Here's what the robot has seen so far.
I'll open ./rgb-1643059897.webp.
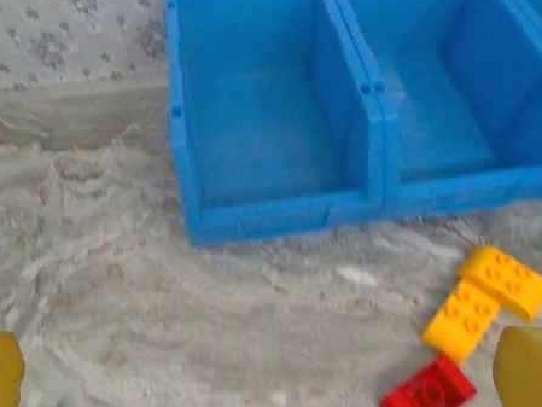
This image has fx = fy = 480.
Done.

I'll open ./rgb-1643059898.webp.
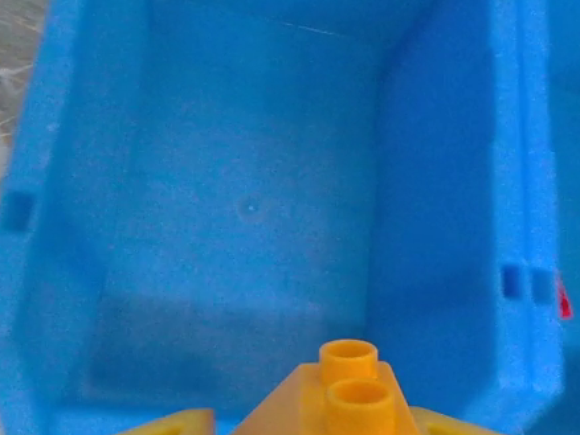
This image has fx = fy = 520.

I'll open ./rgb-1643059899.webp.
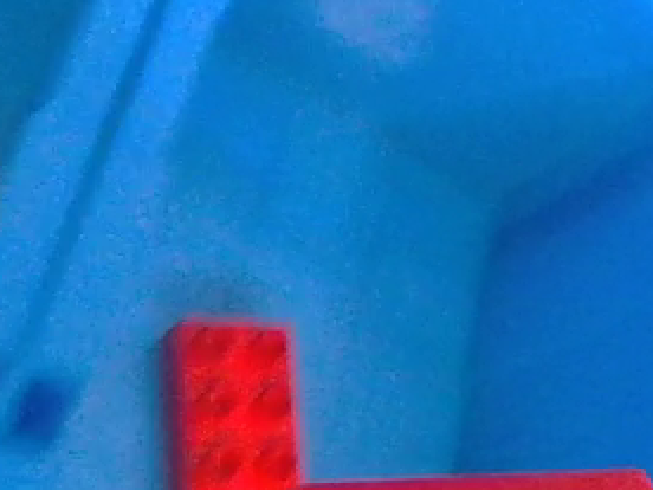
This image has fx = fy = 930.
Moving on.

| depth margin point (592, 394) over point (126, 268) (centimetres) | 9 |
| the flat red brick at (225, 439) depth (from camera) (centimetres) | 25 |
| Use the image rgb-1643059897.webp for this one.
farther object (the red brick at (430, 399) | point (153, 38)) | point (153, 38) |
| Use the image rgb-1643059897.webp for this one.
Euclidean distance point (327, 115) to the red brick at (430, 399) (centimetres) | 26 |
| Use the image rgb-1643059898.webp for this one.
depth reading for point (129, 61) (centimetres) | 22 |
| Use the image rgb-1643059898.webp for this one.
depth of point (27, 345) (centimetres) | 14 |
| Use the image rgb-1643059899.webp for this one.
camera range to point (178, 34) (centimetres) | 18 |
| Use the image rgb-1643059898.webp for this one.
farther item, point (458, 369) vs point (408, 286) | point (408, 286) |
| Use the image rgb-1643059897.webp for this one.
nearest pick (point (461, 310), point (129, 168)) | point (461, 310) |
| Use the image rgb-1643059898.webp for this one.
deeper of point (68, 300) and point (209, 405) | point (209, 405) |
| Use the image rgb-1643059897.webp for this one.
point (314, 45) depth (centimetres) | 48 |
